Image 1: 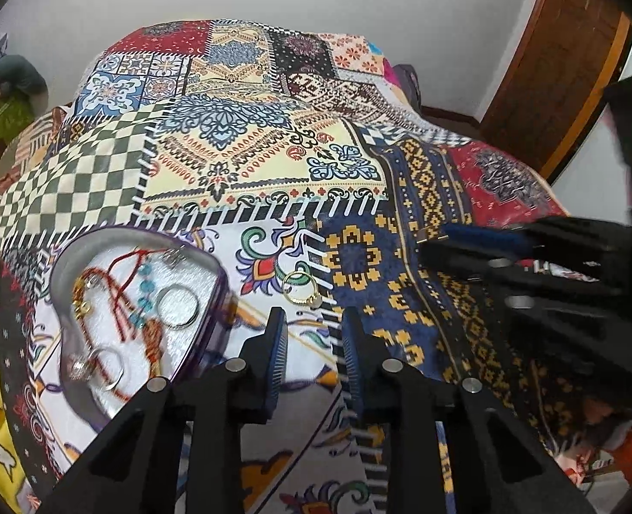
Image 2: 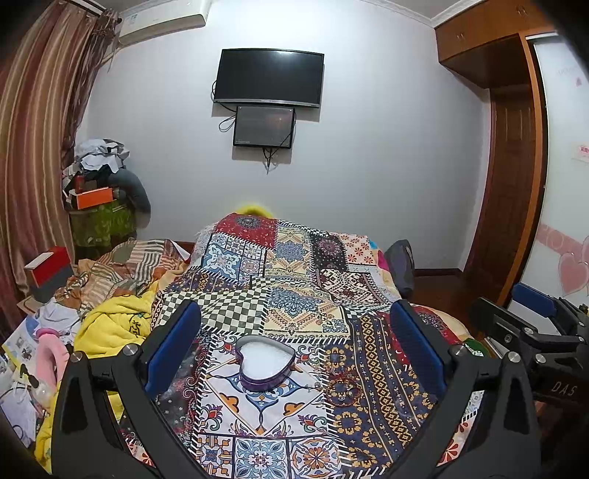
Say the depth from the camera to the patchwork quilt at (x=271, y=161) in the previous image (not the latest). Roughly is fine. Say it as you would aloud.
seventeen centimetres

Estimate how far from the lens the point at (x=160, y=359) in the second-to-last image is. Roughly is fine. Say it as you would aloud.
nine centimetres

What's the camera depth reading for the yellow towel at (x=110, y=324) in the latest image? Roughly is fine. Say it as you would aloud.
thirty-seven centimetres

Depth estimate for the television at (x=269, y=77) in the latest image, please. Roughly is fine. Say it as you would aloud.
one hundred twenty-three centimetres

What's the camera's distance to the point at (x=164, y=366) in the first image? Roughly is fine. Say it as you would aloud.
nine centimetres

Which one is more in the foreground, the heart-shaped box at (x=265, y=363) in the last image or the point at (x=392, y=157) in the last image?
the heart-shaped box at (x=265, y=363) in the last image

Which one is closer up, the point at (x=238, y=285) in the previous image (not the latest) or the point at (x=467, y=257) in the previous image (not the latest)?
the point at (x=467, y=257) in the previous image (not the latest)

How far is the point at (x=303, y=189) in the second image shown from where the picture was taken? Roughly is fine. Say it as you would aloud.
one hundred fifty-nine centimetres

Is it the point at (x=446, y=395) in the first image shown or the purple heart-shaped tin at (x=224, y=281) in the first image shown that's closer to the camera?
the point at (x=446, y=395) in the first image shown

